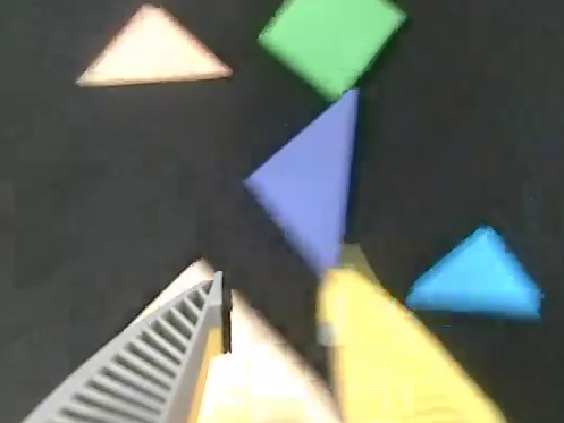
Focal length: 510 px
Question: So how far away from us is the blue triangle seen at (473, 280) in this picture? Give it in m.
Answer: 0.184 meters.

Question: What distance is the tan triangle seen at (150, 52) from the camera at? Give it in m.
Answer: 0.177 meters.

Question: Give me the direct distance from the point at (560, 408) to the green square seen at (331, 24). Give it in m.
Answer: 0.156 meters.

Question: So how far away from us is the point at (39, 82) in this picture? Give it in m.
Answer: 0.177 meters.

